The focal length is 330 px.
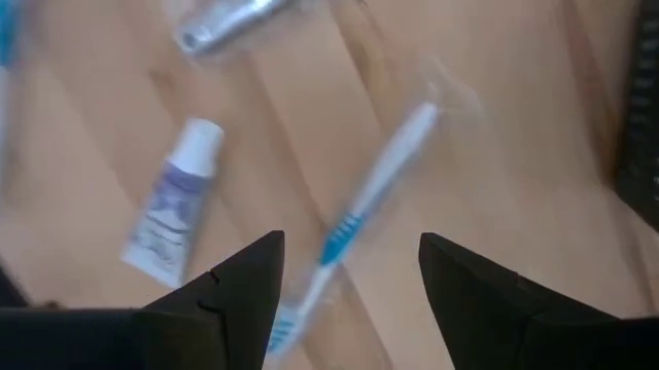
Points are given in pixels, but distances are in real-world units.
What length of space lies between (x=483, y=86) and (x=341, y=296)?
127 mm

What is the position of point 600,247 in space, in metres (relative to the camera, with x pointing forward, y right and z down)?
(0.162, 0.134, 0.030)

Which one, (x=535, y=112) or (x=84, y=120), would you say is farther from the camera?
(x=84, y=120)

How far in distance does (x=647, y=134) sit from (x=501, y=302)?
0.119m

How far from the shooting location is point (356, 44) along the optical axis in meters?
0.148

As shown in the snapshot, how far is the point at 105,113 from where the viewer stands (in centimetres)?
16.9

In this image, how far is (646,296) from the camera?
166 millimetres

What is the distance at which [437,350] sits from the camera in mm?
187

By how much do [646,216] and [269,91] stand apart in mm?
167

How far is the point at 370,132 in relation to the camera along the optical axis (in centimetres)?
15.8

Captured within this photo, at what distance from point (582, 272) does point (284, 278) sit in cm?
15.3

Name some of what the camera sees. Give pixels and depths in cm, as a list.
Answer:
- white toothpaste tube [176,210]: 15.9 cm
- wrapped toothbrush [376,190]: 15.7 cm
- silvery packet [232,21]: 14.2 cm

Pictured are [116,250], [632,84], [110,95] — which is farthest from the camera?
[116,250]

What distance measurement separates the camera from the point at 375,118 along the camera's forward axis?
0.511ft

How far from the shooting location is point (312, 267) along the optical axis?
0.181m

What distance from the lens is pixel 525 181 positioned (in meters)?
0.157

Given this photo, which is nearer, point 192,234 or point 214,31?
point 214,31

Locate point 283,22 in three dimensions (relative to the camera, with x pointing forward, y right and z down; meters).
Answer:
(0.148, -0.019, -0.074)
